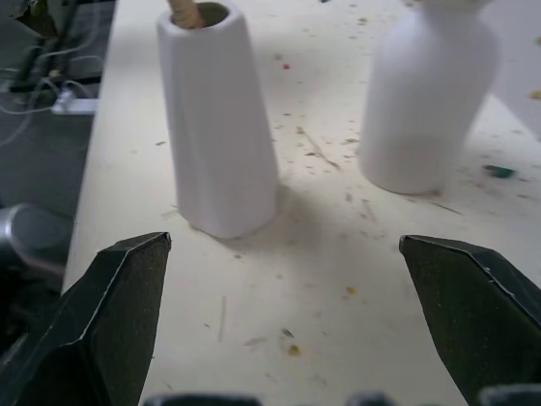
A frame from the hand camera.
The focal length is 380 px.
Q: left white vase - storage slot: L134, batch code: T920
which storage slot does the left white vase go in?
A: it goes in slot L134.
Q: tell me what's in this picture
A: two white vases stand on a pale, paint-flecked table, with the dark gripper fingers showing at the left and right edges.
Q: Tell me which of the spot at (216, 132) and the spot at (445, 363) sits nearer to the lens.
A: the spot at (445, 363)
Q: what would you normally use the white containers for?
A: they're normally used for holding flowers or stems.
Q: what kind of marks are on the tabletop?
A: it's covered in small scattered specks, stains and scratches.
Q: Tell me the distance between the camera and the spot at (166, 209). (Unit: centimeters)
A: 28.4 centimetres
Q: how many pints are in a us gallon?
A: 8 pints
